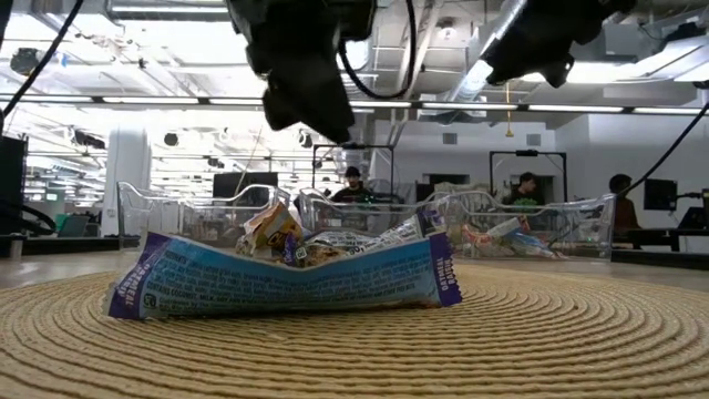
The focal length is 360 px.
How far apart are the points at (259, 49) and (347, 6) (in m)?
0.077
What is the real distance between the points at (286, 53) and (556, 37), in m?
0.233
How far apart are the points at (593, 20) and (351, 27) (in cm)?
21.9
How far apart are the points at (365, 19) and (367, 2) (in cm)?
1.7
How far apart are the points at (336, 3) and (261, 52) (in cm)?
6.9
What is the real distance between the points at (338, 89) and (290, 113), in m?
0.057
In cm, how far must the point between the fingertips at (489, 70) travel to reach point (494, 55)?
1.9
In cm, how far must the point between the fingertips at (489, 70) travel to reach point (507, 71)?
2.3
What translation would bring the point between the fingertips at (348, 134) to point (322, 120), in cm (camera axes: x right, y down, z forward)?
-2.0, -1.4, 1.4
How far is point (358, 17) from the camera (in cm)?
29.9
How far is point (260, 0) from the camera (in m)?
0.213
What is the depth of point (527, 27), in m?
0.318
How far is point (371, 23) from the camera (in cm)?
30.7
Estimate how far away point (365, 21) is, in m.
0.305
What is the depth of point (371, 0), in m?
0.282
